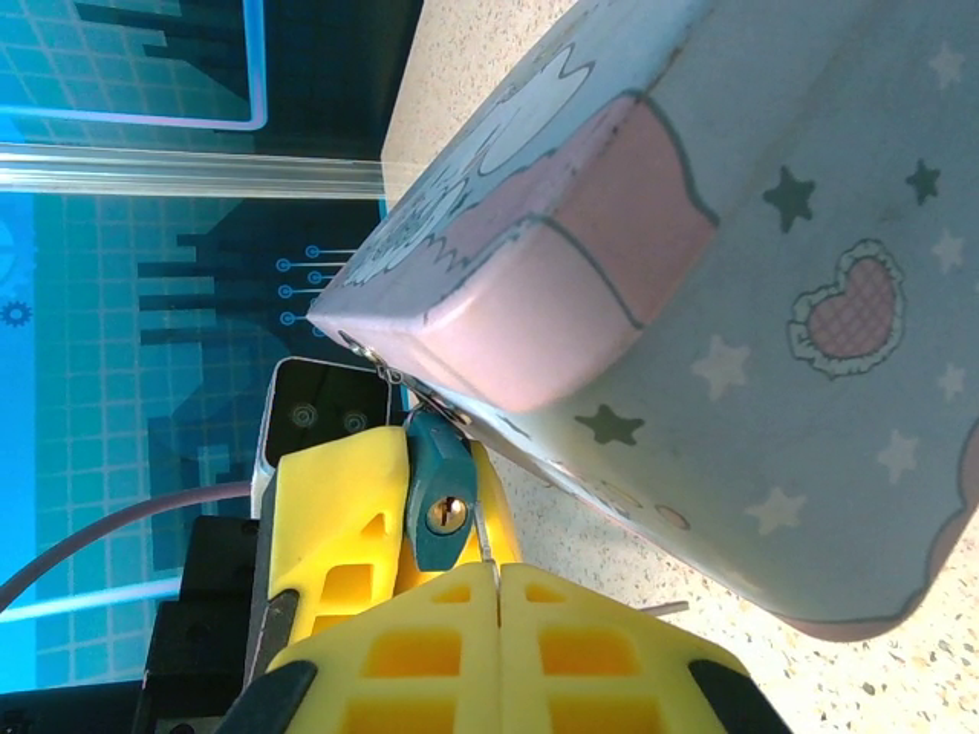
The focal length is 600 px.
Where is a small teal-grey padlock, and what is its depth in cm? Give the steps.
Location: (439, 496)
Endpoints: (409, 490), (478, 490)
Size in pixels = 478 - 409 = 69 px
Real size ≈ 1.4 cm
Distance = focal length × real size / size in pixels = 600 × 1.4 / 69 = 12.2 cm
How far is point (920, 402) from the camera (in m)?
0.071
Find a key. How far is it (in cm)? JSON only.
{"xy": [482, 539], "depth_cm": 12.6}
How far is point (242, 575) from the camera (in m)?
0.171
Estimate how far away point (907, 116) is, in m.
0.066
